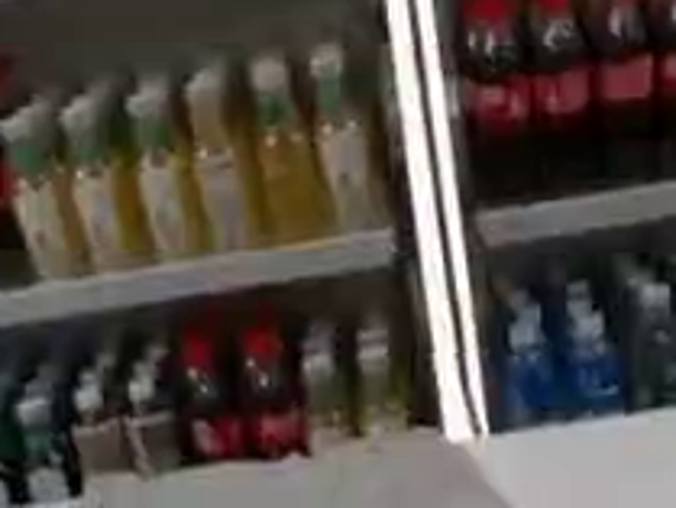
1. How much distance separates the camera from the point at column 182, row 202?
Looks like 125.9 centimetres.
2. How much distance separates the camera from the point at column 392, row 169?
Looks like 125.4 centimetres.
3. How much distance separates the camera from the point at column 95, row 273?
Looks like 128.0 centimetres.
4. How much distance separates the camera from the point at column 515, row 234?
Looks like 121.4 centimetres.
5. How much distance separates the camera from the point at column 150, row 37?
Looks like 154.6 centimetres.
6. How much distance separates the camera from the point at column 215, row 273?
Looks like 124.3 centimetres.
